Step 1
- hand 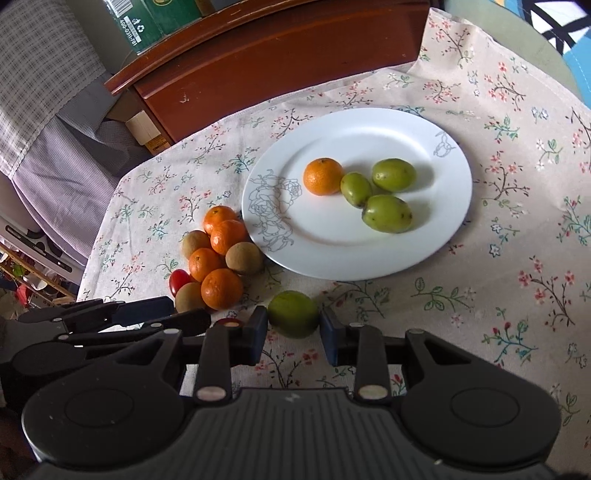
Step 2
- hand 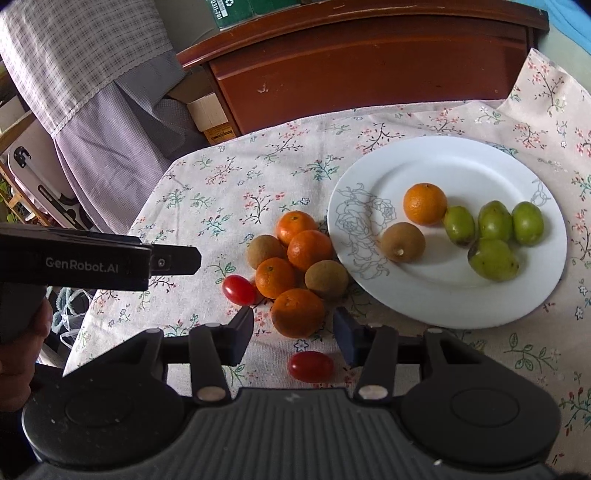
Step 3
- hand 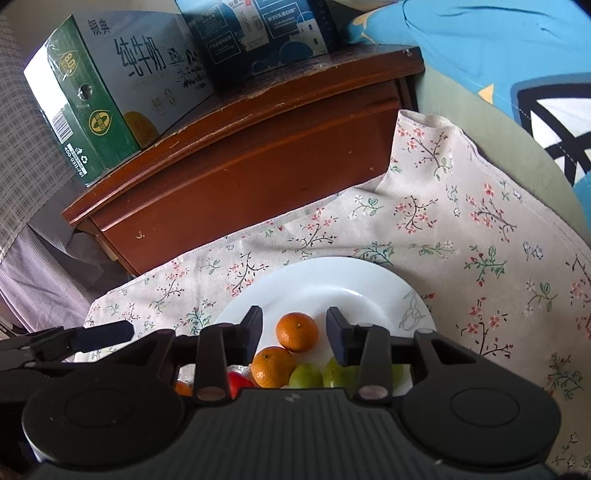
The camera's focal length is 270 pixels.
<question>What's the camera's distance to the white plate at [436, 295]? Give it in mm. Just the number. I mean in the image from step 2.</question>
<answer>152</answer>
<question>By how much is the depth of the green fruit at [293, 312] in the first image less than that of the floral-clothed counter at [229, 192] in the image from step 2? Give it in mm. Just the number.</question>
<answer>178</answer>
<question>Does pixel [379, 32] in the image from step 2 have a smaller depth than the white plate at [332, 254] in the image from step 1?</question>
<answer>No.</answer>
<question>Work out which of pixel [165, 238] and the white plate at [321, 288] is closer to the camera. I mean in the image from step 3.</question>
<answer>white plate at [321, 288]</answer>
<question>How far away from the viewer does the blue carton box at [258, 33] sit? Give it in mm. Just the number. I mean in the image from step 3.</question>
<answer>361</answer>
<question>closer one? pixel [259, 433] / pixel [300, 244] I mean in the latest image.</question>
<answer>pixel [259, 433]</answer>
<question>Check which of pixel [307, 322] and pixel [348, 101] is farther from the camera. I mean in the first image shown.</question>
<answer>pixel [348, 101]</answer>
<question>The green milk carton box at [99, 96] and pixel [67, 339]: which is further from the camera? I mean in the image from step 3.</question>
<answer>green milk carton box at [99, 96]</answer>
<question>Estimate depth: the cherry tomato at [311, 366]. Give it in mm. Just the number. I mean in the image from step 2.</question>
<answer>147</answer>
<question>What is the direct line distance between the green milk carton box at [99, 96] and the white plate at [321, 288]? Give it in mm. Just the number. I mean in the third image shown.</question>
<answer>308</answer>
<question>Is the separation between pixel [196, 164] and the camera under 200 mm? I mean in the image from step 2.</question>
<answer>No.</answer>
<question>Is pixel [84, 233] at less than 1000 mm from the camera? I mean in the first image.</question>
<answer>Yes.</answer>
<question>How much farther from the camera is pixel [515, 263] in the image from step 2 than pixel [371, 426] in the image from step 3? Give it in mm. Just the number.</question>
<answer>85</answer>
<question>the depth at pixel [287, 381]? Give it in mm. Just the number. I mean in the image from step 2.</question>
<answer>158</answer>
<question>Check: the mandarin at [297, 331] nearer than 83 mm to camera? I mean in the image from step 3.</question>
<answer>No.</answer>
